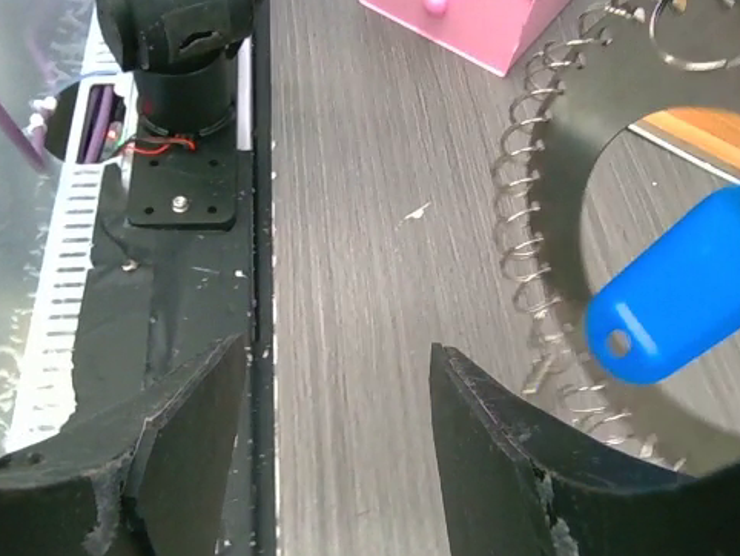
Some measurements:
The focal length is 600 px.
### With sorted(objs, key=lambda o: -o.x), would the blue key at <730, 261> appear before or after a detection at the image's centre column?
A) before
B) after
A

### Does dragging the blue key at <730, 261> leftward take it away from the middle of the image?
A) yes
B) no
B

